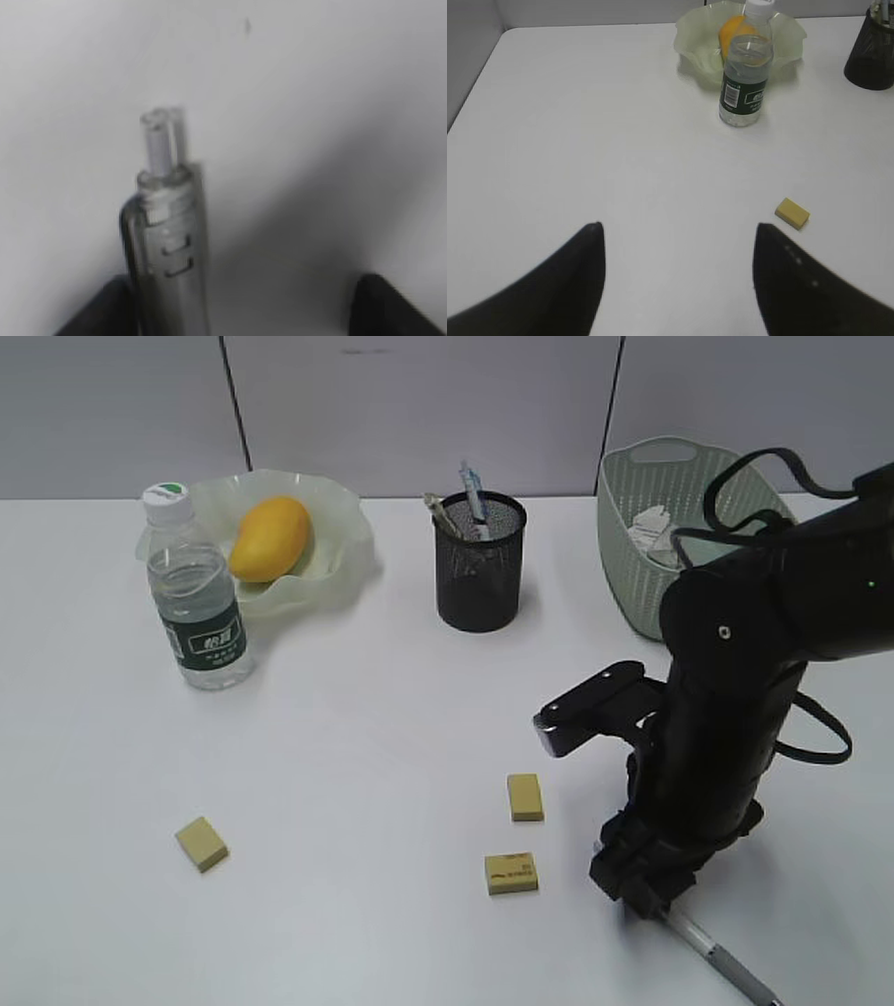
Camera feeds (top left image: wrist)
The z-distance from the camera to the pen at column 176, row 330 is 11cm.
